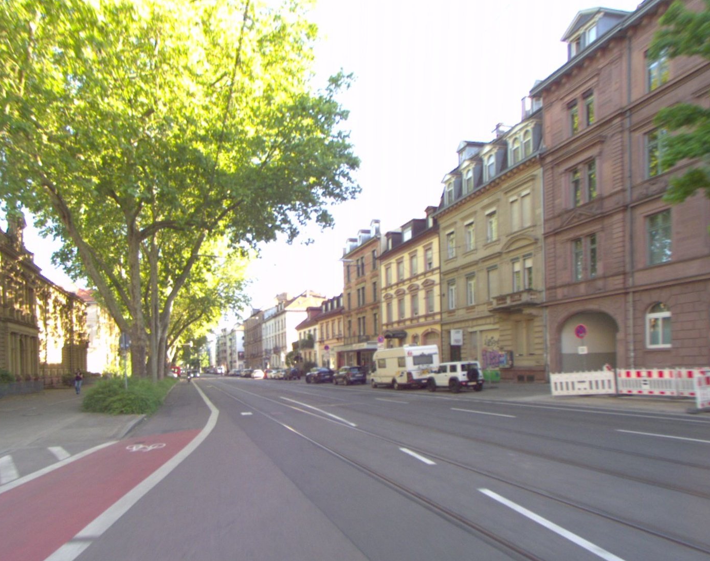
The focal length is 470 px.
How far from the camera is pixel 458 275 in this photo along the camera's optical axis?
37.0 m

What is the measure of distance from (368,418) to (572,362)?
18007mm

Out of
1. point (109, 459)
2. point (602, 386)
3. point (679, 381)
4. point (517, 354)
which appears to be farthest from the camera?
point (517, 354)

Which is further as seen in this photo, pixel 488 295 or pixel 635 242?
pixel 488 295

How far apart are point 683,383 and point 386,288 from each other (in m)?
31.2

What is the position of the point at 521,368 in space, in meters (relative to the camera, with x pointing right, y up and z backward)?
(9.62, -5.46, -29.96)

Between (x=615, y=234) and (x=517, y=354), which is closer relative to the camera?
(x=615, y=234)

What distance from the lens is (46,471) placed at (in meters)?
6.88

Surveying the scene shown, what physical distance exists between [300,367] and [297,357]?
356 cm

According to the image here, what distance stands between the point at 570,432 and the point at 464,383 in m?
14.3

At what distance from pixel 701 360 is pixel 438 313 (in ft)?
63.0

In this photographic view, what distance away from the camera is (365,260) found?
53.6 metres

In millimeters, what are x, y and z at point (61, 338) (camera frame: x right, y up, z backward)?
(-30740, -5612, -44002)

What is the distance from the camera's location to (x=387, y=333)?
44530 mm

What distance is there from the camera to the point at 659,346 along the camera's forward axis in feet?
76.6

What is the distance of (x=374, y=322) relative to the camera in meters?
50.8

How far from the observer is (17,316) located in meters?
30.2

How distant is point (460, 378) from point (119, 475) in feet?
70.6

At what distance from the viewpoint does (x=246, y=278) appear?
55950mm

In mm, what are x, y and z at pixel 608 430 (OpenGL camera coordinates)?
(5804, -3611, -11885)

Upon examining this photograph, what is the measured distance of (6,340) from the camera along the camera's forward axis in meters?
27.9

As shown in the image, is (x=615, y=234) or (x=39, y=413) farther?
(x=615, y=234)

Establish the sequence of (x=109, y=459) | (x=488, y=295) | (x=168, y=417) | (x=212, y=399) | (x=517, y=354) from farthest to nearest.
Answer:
(x=488, y=295) → (x=517, y=354) → (x=212, y=399) → (x=168, y=417) → (x=109, y=459)
